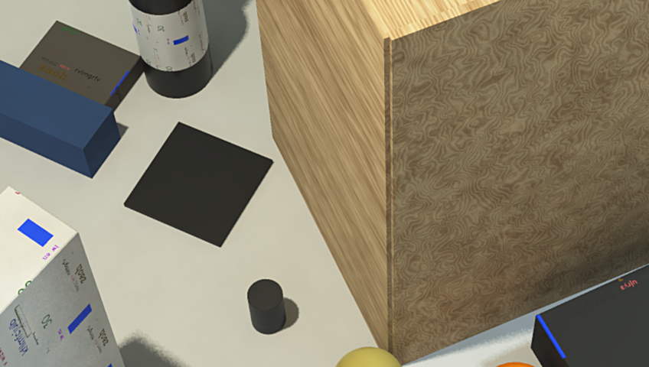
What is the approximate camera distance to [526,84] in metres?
0.933

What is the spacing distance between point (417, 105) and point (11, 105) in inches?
19.43

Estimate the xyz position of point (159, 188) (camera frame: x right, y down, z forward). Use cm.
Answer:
(-13.7, 0.4, 127.9)

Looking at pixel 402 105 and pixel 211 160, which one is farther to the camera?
pixel 211 160

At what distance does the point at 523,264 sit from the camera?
3.716 ft

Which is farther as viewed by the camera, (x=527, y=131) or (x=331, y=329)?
(x=331, y=329)

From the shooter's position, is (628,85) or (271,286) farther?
(271,286)

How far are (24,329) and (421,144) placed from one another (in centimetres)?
27.2

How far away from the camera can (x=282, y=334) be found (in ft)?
3.960

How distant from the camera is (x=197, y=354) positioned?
3.939ft

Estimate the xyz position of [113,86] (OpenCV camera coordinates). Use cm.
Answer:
(-18.0, -8.3, 131.6)

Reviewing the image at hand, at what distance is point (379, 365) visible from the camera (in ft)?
3.701

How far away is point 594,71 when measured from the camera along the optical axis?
95.4 centimetres

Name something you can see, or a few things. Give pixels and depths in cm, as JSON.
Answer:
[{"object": "box", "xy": [84, 64], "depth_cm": 133.0}]

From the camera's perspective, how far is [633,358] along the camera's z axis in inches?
44.19

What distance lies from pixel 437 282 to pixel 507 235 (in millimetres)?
60

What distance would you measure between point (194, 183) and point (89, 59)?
0.503ft

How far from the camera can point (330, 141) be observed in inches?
42.57
